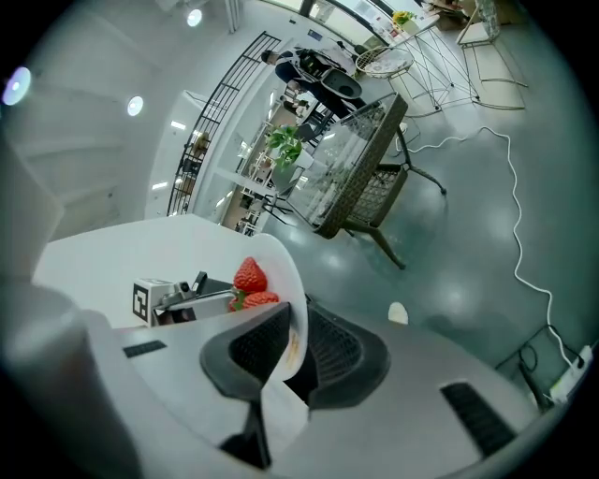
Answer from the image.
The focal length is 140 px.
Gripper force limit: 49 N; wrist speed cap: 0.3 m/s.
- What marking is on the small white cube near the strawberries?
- A black-and-white square marker pattern
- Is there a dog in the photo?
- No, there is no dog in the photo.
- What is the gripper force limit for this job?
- The gripper force limit is 49 N.
- From where this photo was taken, how far away is the plate located at (296, 308)?
- 0.10 meters
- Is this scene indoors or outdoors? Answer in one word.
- Indoors
